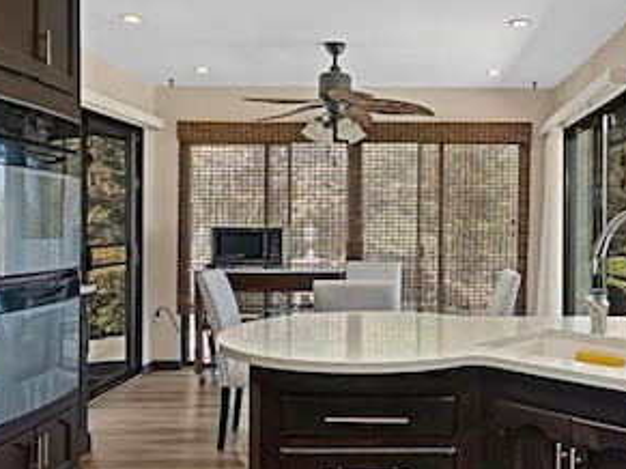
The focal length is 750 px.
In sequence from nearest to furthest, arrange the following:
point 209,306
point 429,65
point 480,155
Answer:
point 209,306 → point 429,65 → point 480,155

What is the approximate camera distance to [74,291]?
3683 mm

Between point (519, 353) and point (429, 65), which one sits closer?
point (519, 353)

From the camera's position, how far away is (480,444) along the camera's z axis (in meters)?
2.01

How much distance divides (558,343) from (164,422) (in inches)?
125

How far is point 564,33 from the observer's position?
14.5 ft

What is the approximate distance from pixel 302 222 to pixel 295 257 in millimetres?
308

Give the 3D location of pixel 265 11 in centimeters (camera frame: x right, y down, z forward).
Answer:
(-25, -125, 425)

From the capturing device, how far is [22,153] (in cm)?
326

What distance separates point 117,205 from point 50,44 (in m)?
3.00

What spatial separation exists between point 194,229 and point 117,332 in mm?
1094

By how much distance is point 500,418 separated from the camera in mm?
1970

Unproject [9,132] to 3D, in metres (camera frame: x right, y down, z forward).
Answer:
(-1.18, -0.41, 3.16)

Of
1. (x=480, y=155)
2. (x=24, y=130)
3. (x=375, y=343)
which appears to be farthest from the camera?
(x=480, y=155)

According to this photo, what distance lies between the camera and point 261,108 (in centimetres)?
670

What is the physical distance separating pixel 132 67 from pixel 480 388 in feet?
15.5

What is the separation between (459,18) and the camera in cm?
419

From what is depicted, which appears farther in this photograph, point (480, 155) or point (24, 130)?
point (480, 155)

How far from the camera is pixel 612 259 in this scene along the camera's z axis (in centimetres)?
438

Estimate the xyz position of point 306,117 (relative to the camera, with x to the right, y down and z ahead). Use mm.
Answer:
(-34, -1019, 6555)

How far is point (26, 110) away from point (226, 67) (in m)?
2.75

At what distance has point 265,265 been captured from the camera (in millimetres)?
6459
